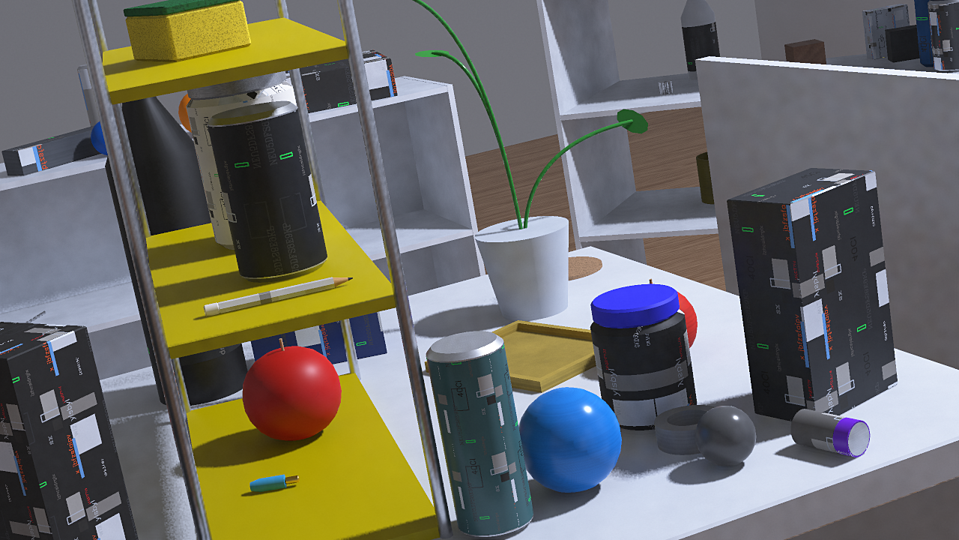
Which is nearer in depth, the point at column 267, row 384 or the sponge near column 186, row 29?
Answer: the sponge near column 186, row 29
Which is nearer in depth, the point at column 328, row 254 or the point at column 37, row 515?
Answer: the point at column 37, row 515
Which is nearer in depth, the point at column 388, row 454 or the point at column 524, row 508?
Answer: the point at column 524, row 508
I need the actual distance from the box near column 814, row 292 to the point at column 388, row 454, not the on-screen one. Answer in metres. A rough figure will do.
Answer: about 0.35 metres
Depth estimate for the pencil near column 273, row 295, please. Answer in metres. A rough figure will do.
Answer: about 1.04 metres
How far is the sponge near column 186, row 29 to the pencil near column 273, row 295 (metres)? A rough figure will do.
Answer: about 0.20 metres
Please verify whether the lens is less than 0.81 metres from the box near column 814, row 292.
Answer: no
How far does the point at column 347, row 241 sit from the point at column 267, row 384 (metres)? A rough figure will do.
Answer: about 0.14 metres
